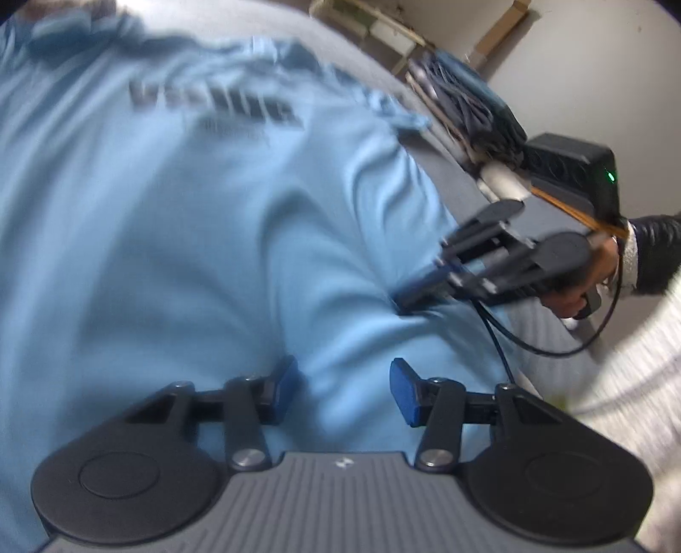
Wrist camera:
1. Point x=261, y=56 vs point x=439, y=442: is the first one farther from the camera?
yes
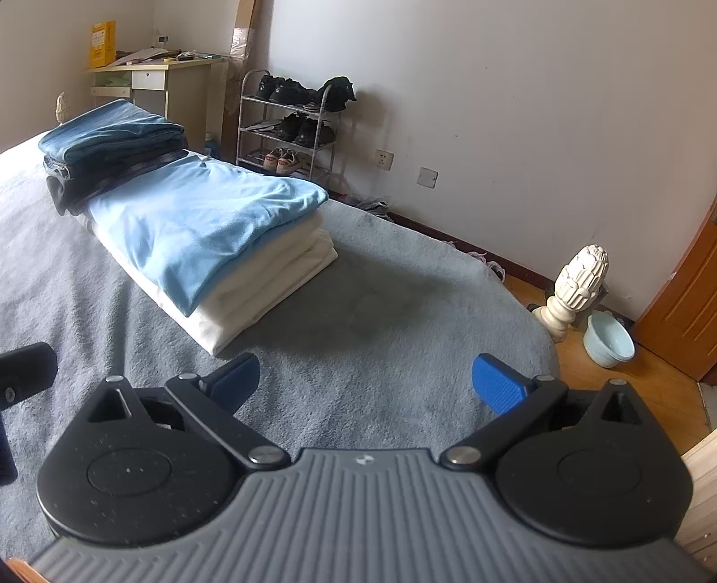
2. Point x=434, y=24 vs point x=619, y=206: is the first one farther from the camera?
no
